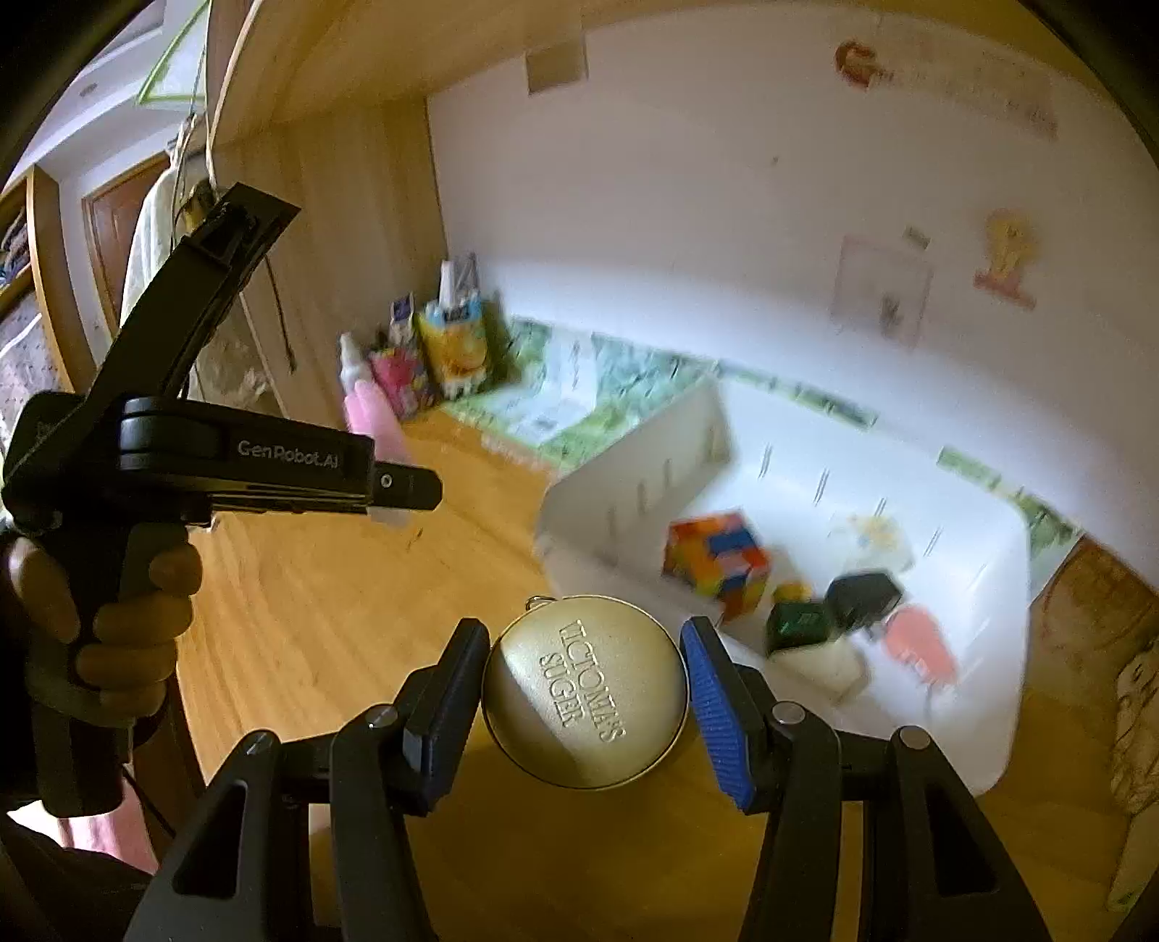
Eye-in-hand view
Measured from the camera's view, what's the offset of the coloured cube at column 714, row 554 from the white bin at column 730, row 446 in left/right, up/down and forward/back?
left by 5.9 centimeters, down by 9.0 centimeters, back by 14.4 centimeters
Toward the white bin at column 730, row 446, how far does the round gold tin at column 585, row 682 need to go in each camera direction: left/right, up/down, forward/back?
right by 14.0 centimeters, up by 10.3 centimeters, forward by 31.5 centimeters
Does the coloured cube at column 714, row 554 measure over 5 centimeters across? Answer yes or no.
yes
